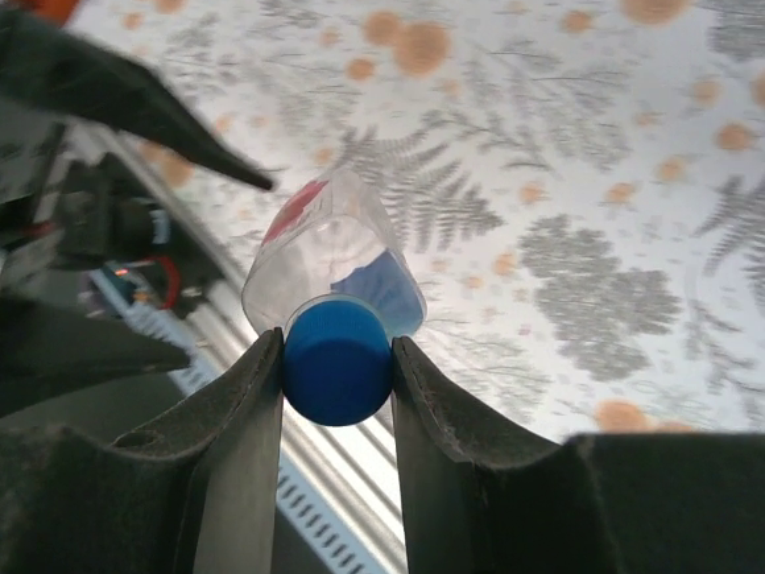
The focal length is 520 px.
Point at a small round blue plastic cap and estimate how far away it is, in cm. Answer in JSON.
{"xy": [338, 364], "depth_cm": 13.1}
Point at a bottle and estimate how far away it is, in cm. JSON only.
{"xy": [330, 279], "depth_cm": 17.0}
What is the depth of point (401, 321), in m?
0.181
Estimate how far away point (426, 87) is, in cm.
43.3
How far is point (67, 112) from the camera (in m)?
0.155
